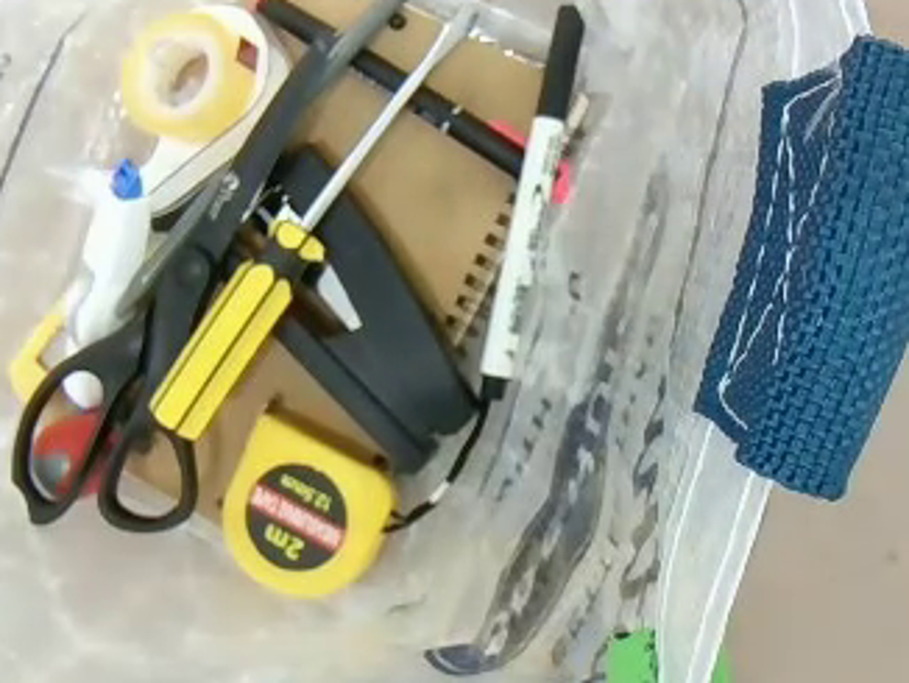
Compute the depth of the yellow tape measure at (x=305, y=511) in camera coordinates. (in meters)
0.290 m
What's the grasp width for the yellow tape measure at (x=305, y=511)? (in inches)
1.9 in
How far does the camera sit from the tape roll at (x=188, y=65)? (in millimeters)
266 mm
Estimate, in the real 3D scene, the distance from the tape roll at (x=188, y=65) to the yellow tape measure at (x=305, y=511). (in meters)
0.137 m
